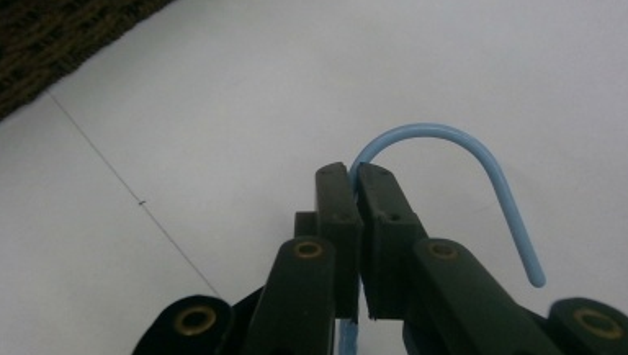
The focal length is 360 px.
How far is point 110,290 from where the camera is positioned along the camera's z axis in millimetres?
154

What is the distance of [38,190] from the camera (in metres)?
0.174

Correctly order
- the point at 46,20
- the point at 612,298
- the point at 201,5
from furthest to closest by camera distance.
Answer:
the point at 201,5 > the point at 46,20 > the point at 612,298

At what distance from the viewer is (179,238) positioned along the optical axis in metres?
0.161

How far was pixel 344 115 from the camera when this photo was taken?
179mm

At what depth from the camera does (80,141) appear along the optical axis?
183 mm

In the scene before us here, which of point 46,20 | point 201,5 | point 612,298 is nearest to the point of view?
point 612,298

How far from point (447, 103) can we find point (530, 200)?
59 mm

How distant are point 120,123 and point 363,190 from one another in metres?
0.153

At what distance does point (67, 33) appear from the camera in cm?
18.4

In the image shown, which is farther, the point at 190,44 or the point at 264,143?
the point at 190,44

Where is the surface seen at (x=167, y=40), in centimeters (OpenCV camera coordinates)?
(-8.4, -7.9, 20.4)

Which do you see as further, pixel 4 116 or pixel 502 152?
pixel 4 116

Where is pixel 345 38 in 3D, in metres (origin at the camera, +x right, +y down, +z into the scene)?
(0.018, -0.077, 0.196)

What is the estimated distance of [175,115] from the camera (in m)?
0.185

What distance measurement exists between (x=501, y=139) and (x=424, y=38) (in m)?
0.070

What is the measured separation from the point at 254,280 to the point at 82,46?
0.159 metres

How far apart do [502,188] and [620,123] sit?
70mm

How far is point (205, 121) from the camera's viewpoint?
182 mm

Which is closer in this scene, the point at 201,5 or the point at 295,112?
the point at 295,112

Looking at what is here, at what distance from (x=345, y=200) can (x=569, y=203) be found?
5.05 inches

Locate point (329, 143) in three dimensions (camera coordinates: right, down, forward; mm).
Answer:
(8, -17, 173)

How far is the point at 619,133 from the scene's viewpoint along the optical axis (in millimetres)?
165
